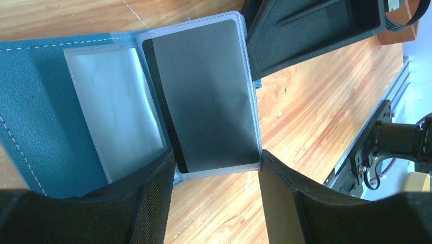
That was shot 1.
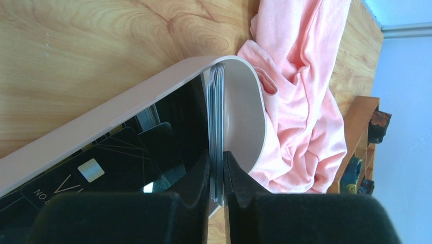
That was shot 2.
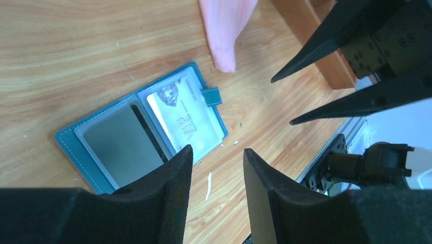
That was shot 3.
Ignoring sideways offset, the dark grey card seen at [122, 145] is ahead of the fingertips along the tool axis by 3 centimetres.
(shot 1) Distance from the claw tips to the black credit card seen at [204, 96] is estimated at 4 centimetres.
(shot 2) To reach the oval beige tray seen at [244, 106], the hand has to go right.
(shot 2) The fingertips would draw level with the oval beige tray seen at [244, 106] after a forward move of 5 centimetres.
